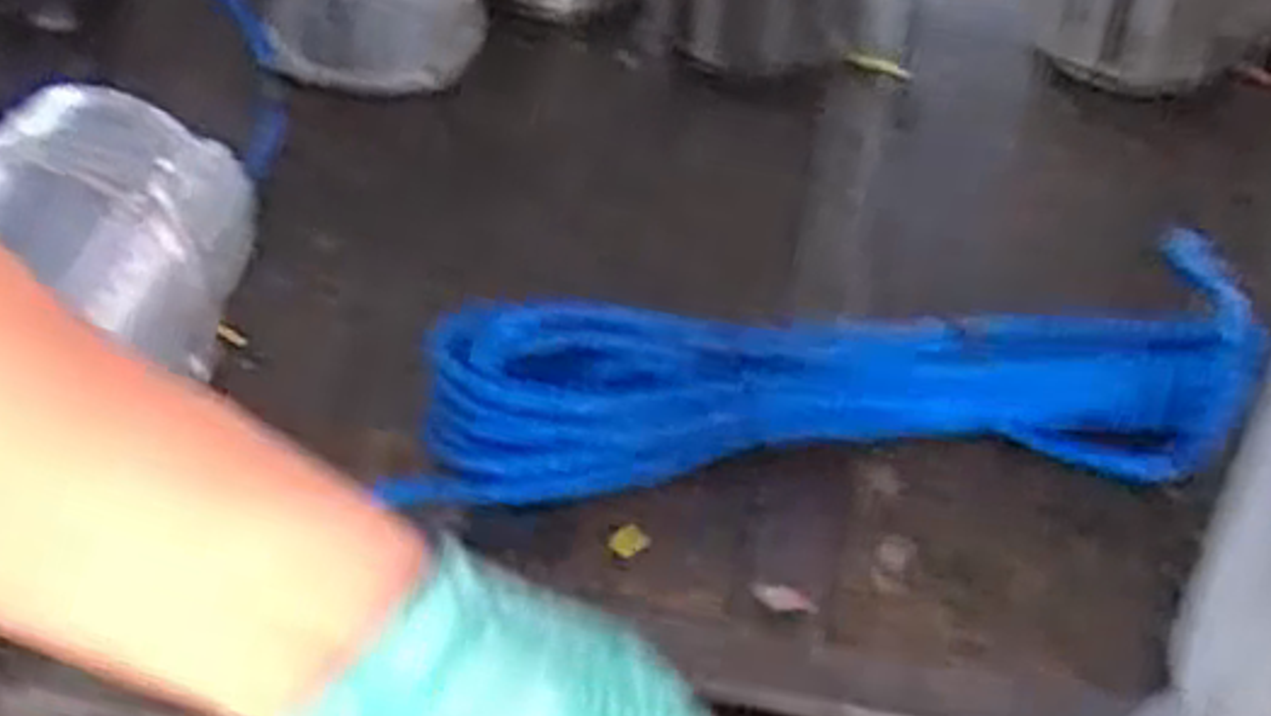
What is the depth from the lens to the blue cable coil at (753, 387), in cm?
73.3
